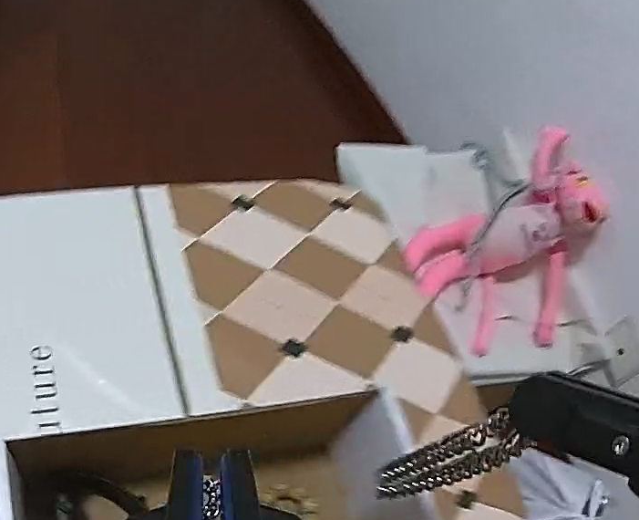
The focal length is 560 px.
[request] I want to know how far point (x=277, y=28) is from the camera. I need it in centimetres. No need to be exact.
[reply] 157 cm
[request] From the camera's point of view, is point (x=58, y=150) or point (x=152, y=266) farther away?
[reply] point (x=58, y=150)
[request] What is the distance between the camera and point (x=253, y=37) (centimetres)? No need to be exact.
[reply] 148 cm
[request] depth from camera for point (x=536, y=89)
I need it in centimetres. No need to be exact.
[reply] 89 cm
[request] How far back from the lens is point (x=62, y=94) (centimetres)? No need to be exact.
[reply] 107 cm
